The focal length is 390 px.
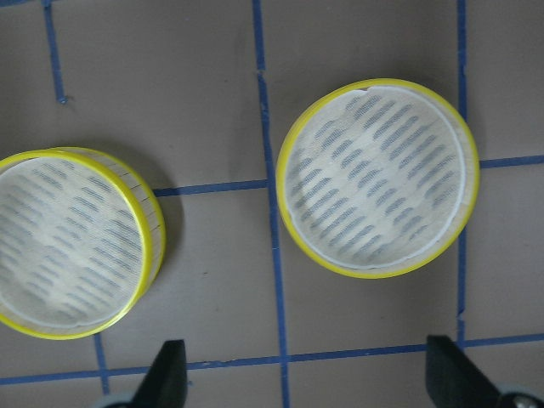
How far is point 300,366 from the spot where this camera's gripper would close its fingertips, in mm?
401

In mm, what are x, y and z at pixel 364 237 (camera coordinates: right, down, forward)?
(110, 39, 475)

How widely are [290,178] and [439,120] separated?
0.180 m

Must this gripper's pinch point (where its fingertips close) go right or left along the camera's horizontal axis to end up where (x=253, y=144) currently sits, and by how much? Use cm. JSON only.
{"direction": "left", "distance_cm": 3.6}

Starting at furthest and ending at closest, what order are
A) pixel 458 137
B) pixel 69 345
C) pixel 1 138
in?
pixel 69 345 > pixel 1 138 > pixel 458 137

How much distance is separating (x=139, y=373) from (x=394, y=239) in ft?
1.237

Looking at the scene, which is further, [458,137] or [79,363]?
[79,363]

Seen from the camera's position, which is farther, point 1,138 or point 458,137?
point 1,138

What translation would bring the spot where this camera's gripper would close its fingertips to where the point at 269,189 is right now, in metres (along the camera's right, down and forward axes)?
(-0.016, -0.078, 0.329)

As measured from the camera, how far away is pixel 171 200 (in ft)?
1.604

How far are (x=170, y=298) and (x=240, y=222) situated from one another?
0.446ft

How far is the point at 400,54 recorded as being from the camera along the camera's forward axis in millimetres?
463

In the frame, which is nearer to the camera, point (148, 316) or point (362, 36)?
point (362, 36)

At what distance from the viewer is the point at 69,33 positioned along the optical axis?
45.6cm

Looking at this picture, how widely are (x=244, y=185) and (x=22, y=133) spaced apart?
0.274 m

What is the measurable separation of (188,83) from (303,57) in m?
0.139

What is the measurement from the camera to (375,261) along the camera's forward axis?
1.563 ft

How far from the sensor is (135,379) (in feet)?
1.734

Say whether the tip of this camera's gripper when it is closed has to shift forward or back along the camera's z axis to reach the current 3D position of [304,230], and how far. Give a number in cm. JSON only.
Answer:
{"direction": "forward", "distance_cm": 30.9}

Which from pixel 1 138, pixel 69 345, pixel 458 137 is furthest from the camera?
pixel 69 345

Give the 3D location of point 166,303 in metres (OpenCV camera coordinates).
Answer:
(-0.138, 0.127, 0.511)

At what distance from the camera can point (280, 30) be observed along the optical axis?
1.500ft

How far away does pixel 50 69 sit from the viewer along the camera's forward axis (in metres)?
0.462

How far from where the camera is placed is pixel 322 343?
20.59 inches

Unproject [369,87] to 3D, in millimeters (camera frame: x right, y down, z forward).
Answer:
(105, -128, 430)

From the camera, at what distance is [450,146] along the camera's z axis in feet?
1.483

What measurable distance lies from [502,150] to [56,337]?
578mm
